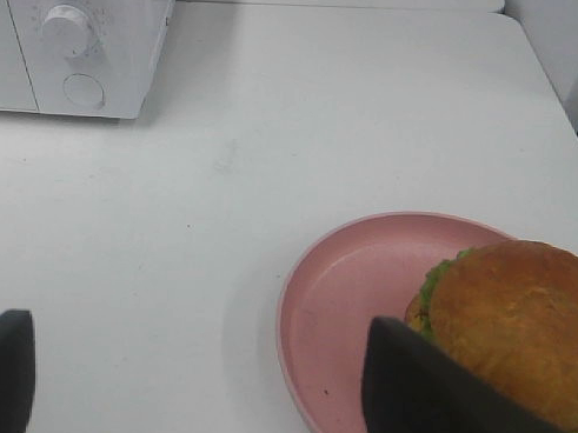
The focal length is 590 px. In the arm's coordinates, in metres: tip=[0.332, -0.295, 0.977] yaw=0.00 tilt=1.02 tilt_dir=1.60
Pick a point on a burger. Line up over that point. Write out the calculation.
Burger: at (505, 324)
Going straight down, the gripper lands: below the picture
Offset right in the picture ≈ 0.147 m
Offset up in the picture ≈ 0.083 m
Picture right, in the arm's axes = (cos(yaw), sin(yaw)) = (cos(0.00), sin(0.00)) = (1.000, 0.000)
Picture up, in the arm's axes = (-sin(yaw), cos(yaw)) = (0.000, 1.000)
Move = offset right × picture right + offset up × picture up = 0.147 × (1.000, 0.000) + 0.083 × (0.000, 1.000) = (0.147, 0.083) m
Goal = tip + move = (0.332, -0.295) + (0.147, 0.083) = (0.479, -0.212) m
Distance to move = √(0.147² + 0.083²) = 0.169 m
Lined up before moving (within 0.02 m)? 0.169 ≥ 0.02, so no
